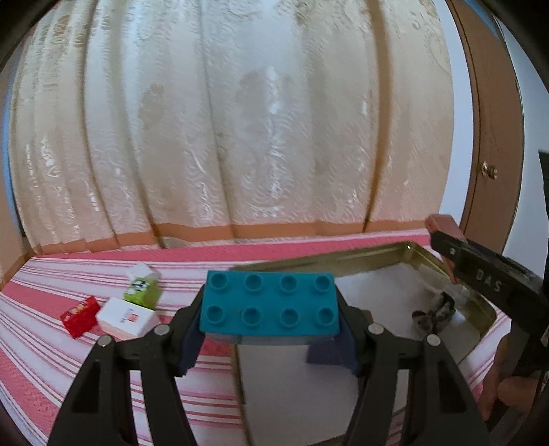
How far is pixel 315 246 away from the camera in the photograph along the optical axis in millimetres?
373

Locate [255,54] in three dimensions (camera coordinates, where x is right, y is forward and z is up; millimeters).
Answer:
(-20, 232, 274)

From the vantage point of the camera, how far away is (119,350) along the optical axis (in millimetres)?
61

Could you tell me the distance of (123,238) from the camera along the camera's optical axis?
34.3 cm

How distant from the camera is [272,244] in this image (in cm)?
38.2

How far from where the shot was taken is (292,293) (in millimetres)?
90

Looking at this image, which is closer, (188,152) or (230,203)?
(188,152)

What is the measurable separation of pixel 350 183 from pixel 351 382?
32.4 centimetres

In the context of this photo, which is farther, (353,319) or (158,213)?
(158,213)

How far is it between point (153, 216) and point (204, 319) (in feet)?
1.134

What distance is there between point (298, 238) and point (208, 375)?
0.952 ft

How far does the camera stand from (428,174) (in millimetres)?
355

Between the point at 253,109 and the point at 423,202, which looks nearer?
the point at 253,109

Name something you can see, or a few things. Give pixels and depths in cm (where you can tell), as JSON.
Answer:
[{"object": "gold metal tin", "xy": [343, 262], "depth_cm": 27.3}, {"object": "teal studded building brick", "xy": [269, 305], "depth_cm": 8.6}, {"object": "white box", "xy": [127, 317], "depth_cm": 18.2}, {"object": "cream patterned curtain", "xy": [240, 120], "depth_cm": 29.2}, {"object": "red box", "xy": [79, 315]}]

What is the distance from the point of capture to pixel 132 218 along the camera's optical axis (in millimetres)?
322

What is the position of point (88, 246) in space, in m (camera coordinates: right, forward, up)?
(-0.401, 0.339, -0.027)

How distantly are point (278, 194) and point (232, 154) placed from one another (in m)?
0.102

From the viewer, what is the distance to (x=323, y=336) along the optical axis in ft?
0.269
